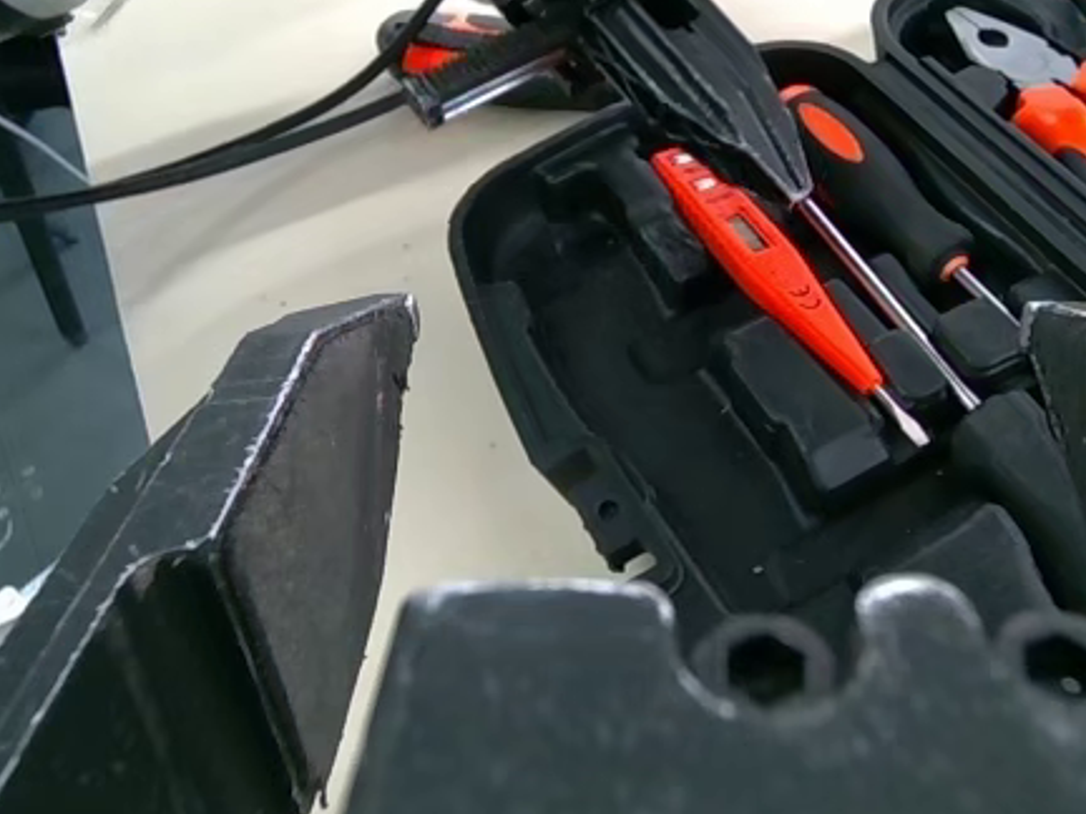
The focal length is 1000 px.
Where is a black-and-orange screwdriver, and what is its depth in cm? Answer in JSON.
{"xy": [861, 177], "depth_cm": 27.9}
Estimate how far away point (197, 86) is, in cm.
40.0
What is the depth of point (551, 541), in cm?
25.1
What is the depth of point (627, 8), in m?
0.25
